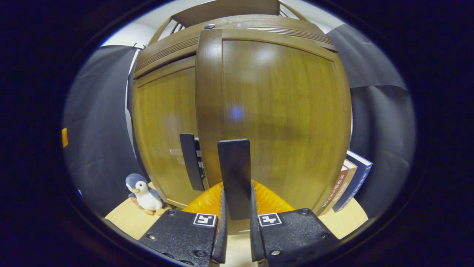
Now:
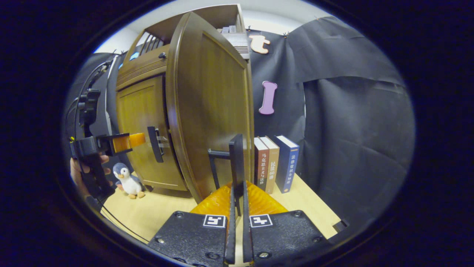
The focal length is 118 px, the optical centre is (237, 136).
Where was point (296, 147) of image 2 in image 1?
[370, 164]
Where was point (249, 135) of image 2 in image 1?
[340, 152]
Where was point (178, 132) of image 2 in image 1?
moved
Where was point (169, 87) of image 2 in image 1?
moved
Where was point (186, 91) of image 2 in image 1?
moved
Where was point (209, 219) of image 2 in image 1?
on the gripper
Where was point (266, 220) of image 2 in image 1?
on the gripper
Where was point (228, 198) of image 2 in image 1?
on the gripper
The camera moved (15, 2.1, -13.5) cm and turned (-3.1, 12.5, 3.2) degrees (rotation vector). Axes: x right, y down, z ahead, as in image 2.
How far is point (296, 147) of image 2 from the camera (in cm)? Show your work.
Match in image 1: (370, 164)
Lens distortion: too large to triangulate
Estimated depth ≈ 39.1 cm
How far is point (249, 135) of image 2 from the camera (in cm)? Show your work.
Match in image 1: (340, 152)
Lens distortion: too large to triangulate
Estimated depth ≈ 37.3 cm
